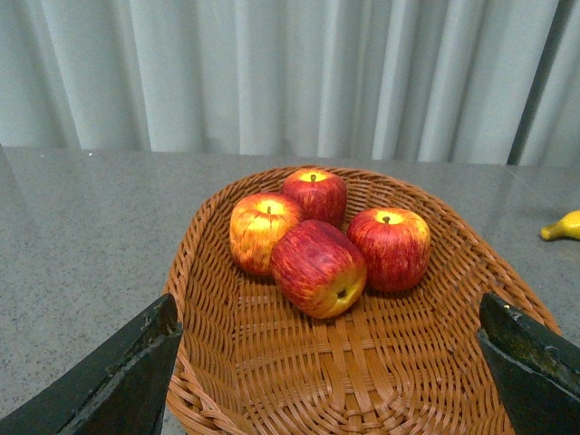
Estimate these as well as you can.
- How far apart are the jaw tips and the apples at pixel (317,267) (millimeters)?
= 153
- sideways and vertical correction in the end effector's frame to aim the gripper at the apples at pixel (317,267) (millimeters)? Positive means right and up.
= [10, -85]
